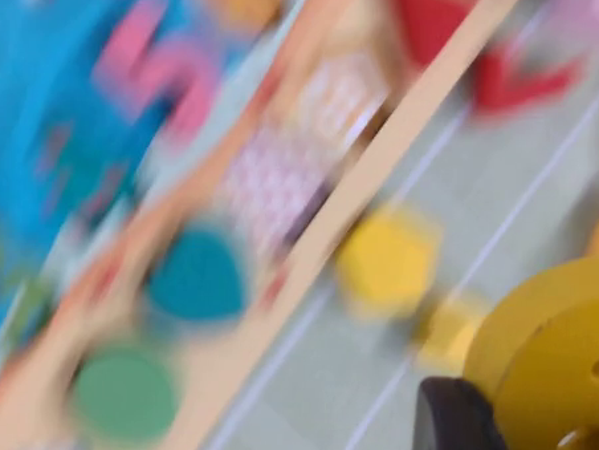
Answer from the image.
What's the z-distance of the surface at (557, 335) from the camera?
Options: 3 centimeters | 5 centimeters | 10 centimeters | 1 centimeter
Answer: 10 centimeters
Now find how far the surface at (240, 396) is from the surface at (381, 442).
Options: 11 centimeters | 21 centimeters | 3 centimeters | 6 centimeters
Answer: 6 centimeters
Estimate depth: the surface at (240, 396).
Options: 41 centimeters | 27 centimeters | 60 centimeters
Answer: 27 centimeters
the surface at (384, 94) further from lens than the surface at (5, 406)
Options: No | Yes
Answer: Yes
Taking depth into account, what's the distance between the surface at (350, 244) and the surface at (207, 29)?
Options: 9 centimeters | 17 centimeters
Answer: 9 centimeters
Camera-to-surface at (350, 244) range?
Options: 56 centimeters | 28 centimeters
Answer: 28 centimeters
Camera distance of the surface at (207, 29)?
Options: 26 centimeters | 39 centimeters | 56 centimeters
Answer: 26 centimeters
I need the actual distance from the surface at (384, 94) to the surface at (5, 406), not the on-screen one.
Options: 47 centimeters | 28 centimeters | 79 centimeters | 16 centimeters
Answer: 16 centimeters
